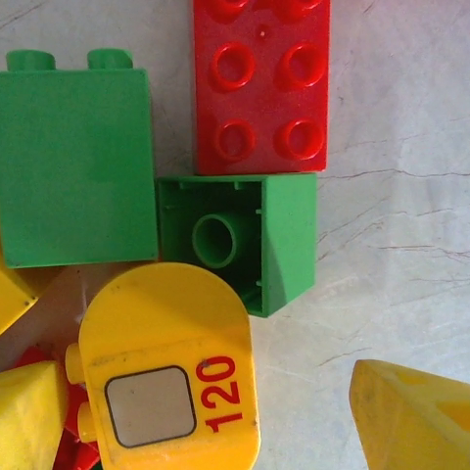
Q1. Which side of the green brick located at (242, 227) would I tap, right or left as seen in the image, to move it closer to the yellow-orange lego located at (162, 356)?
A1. right

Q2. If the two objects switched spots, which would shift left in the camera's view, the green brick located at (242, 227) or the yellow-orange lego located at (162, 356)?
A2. the green brick

